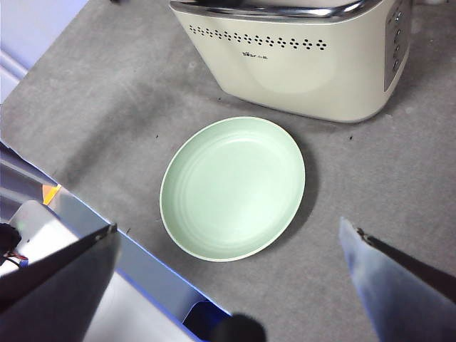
Input: On which side of the cream toaster, right or left as the camera sees it, should a brace go so it doesn't tip when the gripper pulls it sideways?
Output: left
Input: Which side edge of the frame is the cream toaster closest to: left or right?
Output: right
